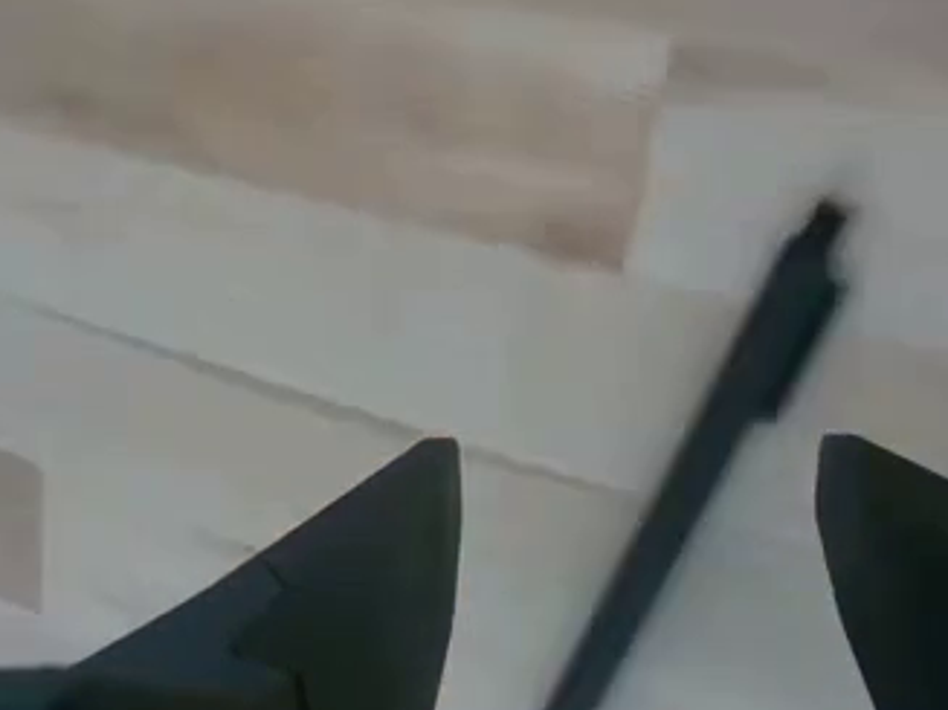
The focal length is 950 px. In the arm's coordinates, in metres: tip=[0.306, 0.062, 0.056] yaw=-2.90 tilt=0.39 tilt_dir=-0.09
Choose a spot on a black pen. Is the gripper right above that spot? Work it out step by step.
Black pen: at (798, 297)
Where the gripper would land: (741, 333)
Error right in the picture ≈ 0.009 m
Error up in the picture ≈ 0.007 m
Picture right, in the arm's axes = (cos(yaw), sin(yaw)) = (cos(-2.90), sin(-2.90)) = (-0.971, -0.239)
Picture up, in the arm's axes = (-sin(yaw), cos(yaw)) = (0.239, -0.971)
Move = error right × picture right + error up × picture up = 0.009 × (-0.971, -0.239) + 0.007 × (0.239, -0.971) = (-0.007, -0.009) m
Goal = tip + move = (0.306, 0.062) + (-0.007, -0.009) = (0.299, 0.053) m
Distance to move = √((-0.007)² + (-0.009)²) = 0.011 m
Lined up (within 0.02 m)? 0.011 < 0.02, so yes
